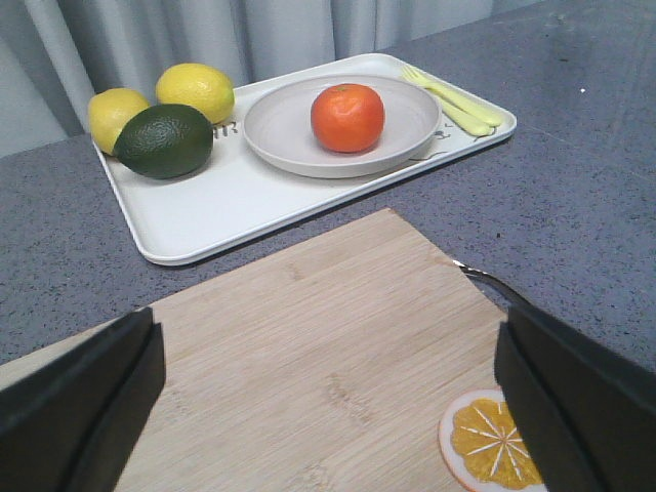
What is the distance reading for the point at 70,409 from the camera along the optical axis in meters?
0.073

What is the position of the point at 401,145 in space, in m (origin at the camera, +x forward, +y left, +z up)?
(0.497, -0.072, 0.077)

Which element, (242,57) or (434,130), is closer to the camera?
(434,130)

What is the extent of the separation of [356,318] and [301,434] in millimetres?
80

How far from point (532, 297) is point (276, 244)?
189 millimetres

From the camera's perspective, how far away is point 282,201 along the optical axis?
1.422 feet

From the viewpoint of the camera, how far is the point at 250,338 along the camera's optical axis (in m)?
0.303

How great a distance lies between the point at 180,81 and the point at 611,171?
1.361ft

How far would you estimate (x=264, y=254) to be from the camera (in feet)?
1.262

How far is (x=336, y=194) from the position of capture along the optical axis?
41.8 cm

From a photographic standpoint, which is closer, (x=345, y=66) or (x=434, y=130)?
(x=434, y=130)

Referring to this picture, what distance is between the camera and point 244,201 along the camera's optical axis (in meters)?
0.437

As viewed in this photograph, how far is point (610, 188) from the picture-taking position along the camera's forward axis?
0.424 meters

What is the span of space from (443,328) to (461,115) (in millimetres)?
293

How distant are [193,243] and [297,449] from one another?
198 millimetres

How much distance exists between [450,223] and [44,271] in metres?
0.316

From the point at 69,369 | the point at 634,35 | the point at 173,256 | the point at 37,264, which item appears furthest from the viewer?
the point at 634,35

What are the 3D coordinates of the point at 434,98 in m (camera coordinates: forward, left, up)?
(0.509, -0.106, 0.126)

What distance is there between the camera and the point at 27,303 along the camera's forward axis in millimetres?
360

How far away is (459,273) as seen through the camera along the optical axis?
1.100 feet

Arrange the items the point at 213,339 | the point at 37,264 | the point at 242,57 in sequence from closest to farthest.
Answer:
the point at 213,339, the point at 37,264, the point at 242,57

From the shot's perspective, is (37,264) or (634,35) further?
(634,35)

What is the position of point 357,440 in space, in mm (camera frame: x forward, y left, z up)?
(250, -14, -107)
